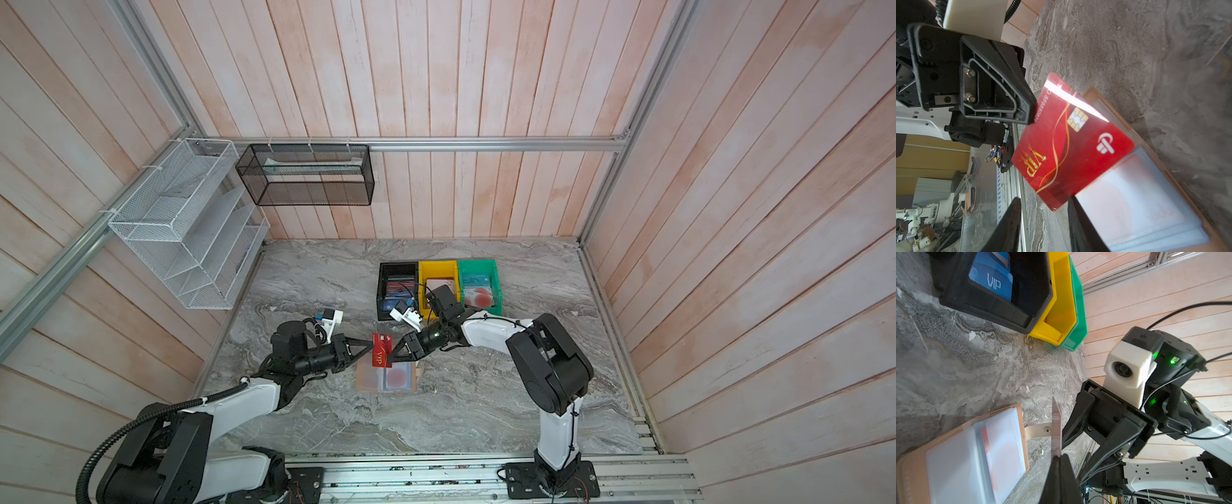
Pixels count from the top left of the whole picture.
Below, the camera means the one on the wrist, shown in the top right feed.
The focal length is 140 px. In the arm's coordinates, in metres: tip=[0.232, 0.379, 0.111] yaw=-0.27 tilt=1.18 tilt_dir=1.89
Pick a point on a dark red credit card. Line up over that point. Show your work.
Dark red credit card: at (1070, 142)
Where the gripper would land: (1052, 203)
Gap right in the picture ≈ 0.029 m
Gap up in the picture ≈ 0.033 m
Picture right, in the arm's axes = (cos(yaw), sin(yaw)) = (cos(-0.27), sin(-0.27)) = (0.964, -0.267)
Picture up, in the arm's axes = (-sin(yaw), cos(yaw)) = (0.267, 0.964)
Move = gap right * picture right + gap up * picture up = 0.029 * (0.964, -0.267) + 0.033 * (0.267, 0.964) = (0.037, 0.024) m
New position = tip + move = (0.232, 0.379) + (0.037, 0.024) = (0.269, 0.403) m
Distance to move = sqrt(0.037^2 + 0.024^2) = 0.044 m
Lined up to begin with (within 0.02 m)? 0.044 >= 0.02, so no
